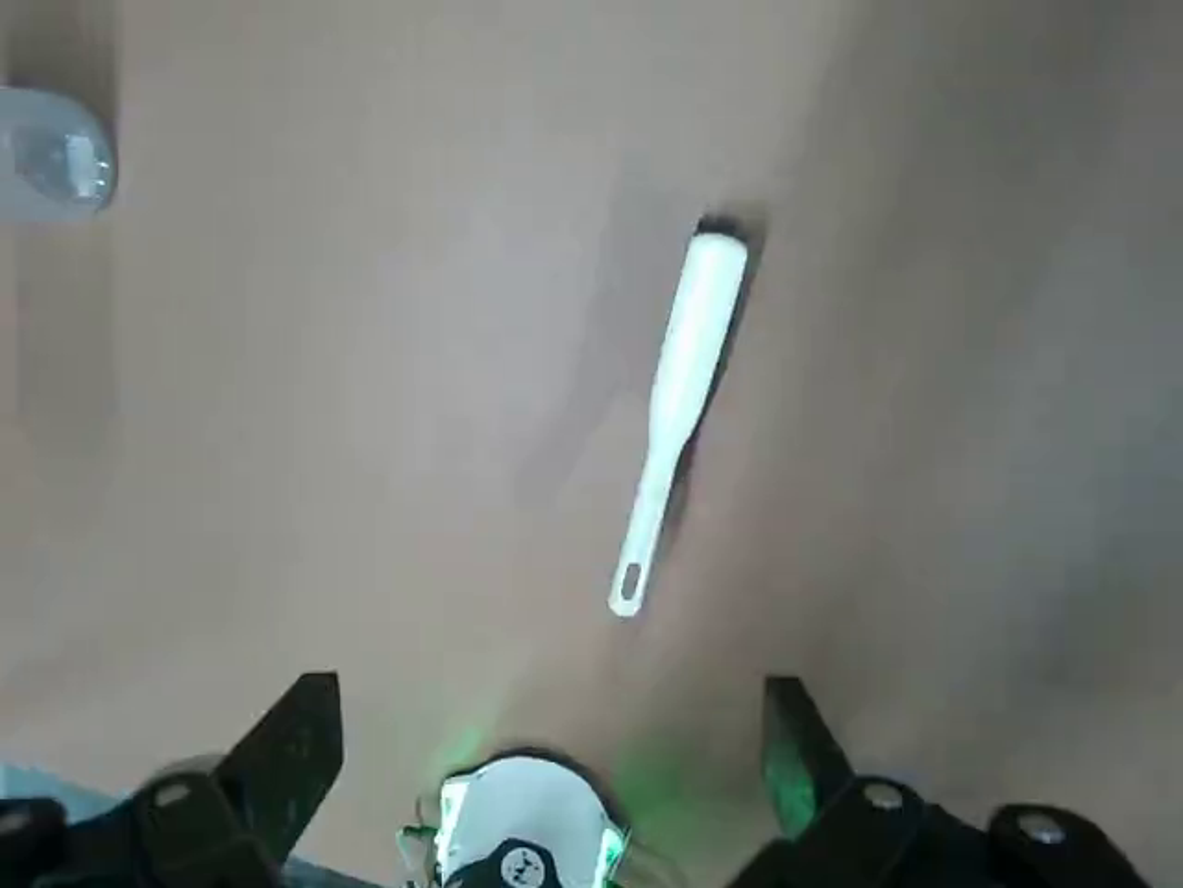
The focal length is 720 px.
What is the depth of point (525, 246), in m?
0.529
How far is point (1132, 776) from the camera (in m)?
0.622
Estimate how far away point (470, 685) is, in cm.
67.7
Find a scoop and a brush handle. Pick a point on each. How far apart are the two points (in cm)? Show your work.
Scoop: at (716, 258), depth ≈ 46.3 cm
Brush handle: at (638, 550), depth ≈ 52.0 cm
Gap across the image ≈ 20.2 cm
Depth gap = 52.0 - 46.3 = 5.7 cm
Straight-line distance = √(gap across the image² + depth gap²) = √(20.2² + 5.7²) = 21.0 cm
